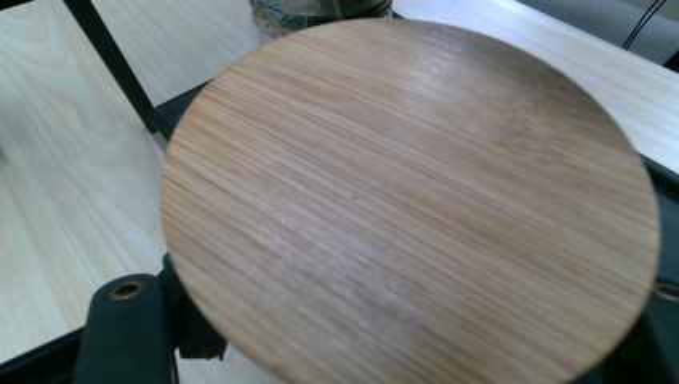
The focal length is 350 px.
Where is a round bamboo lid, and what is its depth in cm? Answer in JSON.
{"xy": [401, 199], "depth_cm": 6.5}
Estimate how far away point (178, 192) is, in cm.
6.8
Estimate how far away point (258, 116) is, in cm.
7.7
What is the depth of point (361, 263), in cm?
5.9
